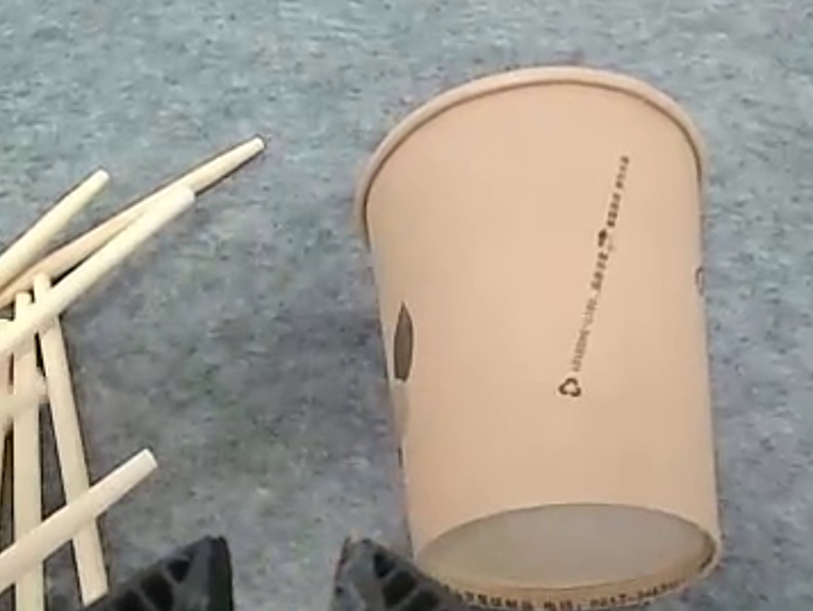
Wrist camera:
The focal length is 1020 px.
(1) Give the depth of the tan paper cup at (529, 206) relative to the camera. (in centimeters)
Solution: I'd say 18 centimeters.
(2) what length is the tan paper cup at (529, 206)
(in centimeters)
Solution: 10 centimeters or so.
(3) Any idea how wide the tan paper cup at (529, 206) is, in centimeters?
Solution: About 6 centimeters, judging by the image.
